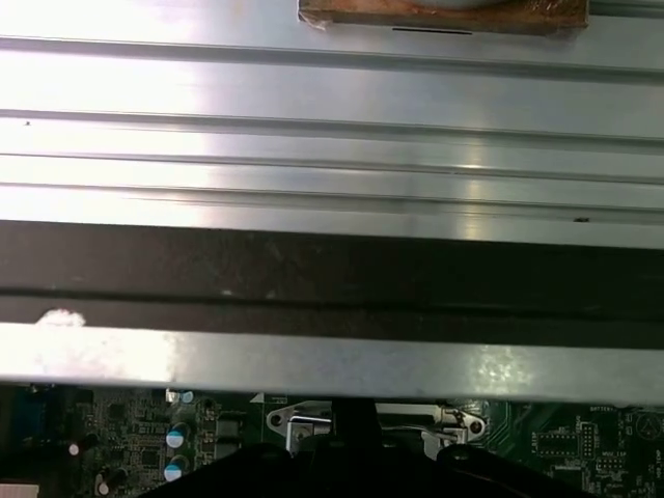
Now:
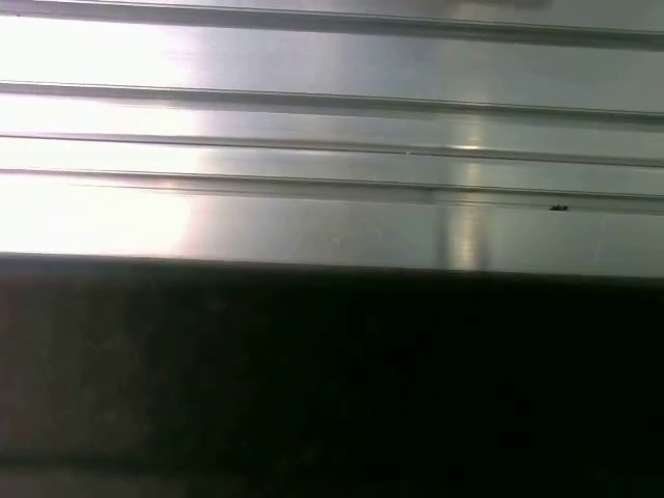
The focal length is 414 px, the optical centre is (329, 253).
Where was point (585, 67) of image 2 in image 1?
[603, 100]
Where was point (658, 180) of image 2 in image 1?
out of view
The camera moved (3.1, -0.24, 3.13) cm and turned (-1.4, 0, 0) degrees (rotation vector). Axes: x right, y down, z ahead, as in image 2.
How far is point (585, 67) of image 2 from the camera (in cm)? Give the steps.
Match in image 1: (603, 100)
Lens distortion: small
Corrected for the turn = (603, 100) rotated by (1.4, 0, 0) degrees = (606, 88)
Shift in x = 606 - 585 = 21 px
Pixels from centre = 606 - 329 = 277 px
Depth = (focal length · move right - pixels from centre · move ahead) / shift = (414 · 3.1 - 277 · 3.13) / 21 = (1283.4 - 867.01) / 21 = 416.39 / 21 = 19.8 cm
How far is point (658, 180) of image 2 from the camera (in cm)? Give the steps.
Match in image 1: out of view, so can't triangulate
Estimated depth ≈ 20.0 cm
